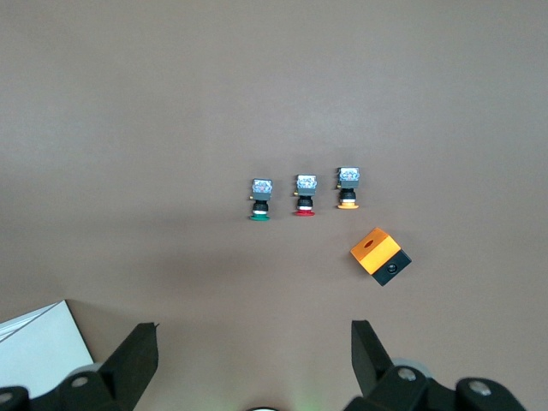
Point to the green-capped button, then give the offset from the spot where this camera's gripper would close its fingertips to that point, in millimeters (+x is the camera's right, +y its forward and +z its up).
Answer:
[259, 199], offset (-19, 454, 74)

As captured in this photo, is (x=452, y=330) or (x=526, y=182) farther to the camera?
(x=452, y=330)

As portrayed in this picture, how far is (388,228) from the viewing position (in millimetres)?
654

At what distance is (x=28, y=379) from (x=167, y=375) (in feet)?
0.82

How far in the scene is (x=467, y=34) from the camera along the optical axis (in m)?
0.60

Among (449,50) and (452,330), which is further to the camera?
(452,330)

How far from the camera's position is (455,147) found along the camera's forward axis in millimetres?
631

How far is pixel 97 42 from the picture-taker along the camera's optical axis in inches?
23.62

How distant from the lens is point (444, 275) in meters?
0.67

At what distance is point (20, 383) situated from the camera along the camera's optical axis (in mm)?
517

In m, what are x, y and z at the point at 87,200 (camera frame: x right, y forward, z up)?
(-0.368, 0.644, 0.012)

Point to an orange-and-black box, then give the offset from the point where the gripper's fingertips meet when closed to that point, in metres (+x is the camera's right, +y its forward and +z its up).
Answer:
(380, 254), offset (0.196, 0.421, -0.025)

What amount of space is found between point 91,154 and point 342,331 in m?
0.61

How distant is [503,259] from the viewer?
663mm

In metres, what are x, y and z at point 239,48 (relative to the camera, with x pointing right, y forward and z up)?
(-0.067, 0.602, 0.290)

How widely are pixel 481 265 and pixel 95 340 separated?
2.655 ft

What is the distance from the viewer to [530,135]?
2.056 ft

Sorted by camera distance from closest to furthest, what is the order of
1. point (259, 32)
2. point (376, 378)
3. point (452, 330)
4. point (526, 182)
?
point (376, 378) < point (259, 32) < point (526, 182) < point (452, 330)

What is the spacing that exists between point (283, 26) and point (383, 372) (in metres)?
0.62
